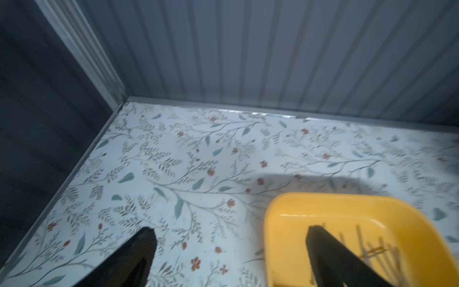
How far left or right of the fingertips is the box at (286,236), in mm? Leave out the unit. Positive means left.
-96
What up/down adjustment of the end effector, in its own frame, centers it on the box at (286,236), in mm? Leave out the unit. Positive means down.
166
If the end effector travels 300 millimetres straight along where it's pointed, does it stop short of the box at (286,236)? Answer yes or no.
no
